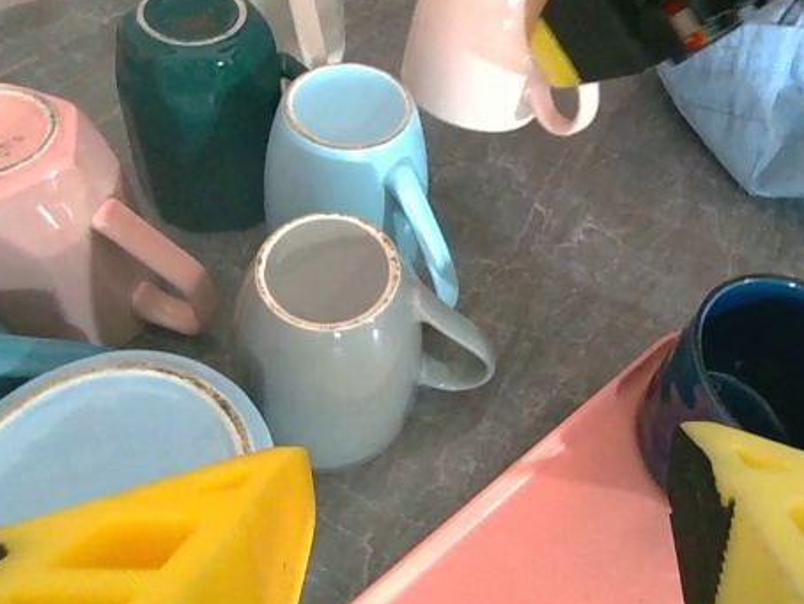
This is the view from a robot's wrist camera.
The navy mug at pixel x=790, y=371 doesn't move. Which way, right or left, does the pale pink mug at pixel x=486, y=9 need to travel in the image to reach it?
Right
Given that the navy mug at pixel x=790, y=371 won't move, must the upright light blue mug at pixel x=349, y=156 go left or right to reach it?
Right
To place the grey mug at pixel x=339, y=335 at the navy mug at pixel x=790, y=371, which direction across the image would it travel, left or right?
Right
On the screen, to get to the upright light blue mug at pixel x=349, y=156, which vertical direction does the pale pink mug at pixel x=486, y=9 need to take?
Down
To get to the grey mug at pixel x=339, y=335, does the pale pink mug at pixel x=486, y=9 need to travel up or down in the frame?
Down
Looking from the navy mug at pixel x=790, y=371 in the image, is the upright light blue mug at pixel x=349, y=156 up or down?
Up
